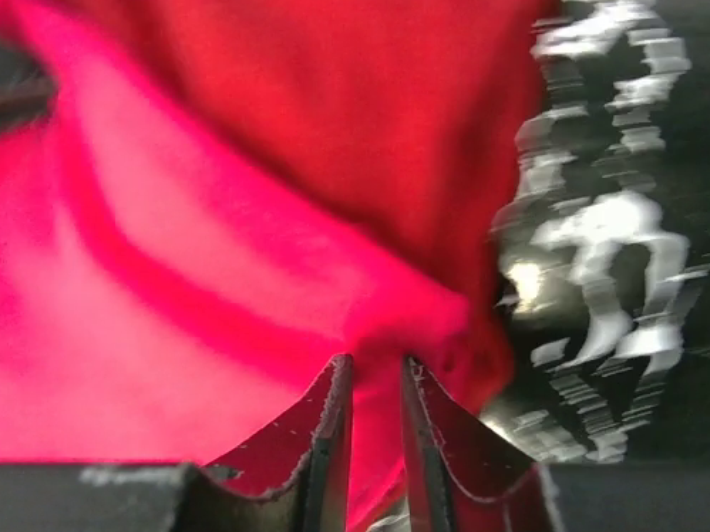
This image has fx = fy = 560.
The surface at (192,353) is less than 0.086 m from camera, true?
no
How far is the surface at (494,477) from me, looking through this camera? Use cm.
6.9 cm from the camera.
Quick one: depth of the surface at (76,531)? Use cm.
3.2 cm from the camera.
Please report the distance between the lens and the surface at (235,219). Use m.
The surface at (235,219) sits about 0.154 m away.
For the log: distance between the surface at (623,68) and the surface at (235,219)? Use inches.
The distance is about 4.1 in.
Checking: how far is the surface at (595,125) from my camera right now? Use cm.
That's 13.1 cm.
